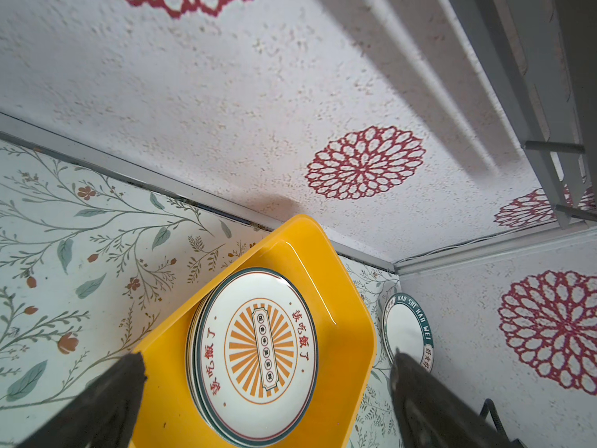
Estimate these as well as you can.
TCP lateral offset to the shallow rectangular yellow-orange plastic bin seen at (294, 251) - right by 5 cm
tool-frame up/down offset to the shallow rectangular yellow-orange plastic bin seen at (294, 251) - down by 17 cm
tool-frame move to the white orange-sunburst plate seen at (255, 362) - left by 1 cm, then down by 20 cm, then forward by 15 cm
